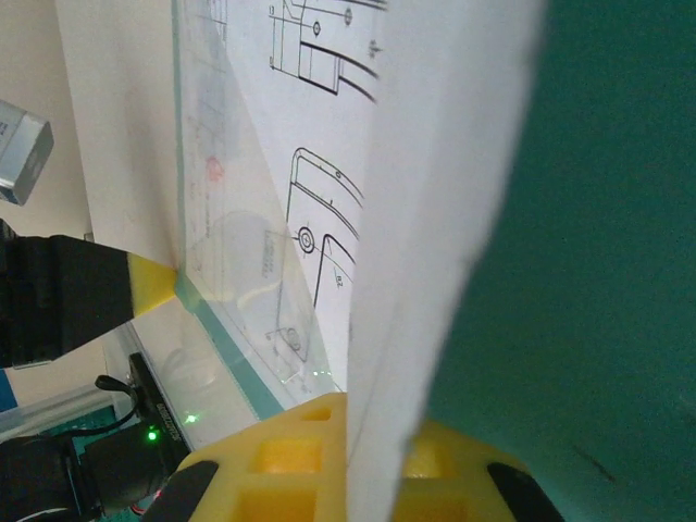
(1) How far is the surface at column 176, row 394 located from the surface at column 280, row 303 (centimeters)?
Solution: 23 cm
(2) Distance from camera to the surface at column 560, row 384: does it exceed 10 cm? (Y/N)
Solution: N
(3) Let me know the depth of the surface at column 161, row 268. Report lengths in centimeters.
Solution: 25 cm
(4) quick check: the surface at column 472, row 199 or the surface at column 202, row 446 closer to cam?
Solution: the surface at column 472, row 199
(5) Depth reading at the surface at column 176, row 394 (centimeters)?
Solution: 34 cm
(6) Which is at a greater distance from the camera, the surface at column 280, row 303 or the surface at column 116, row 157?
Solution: the surface at column 116, row 157
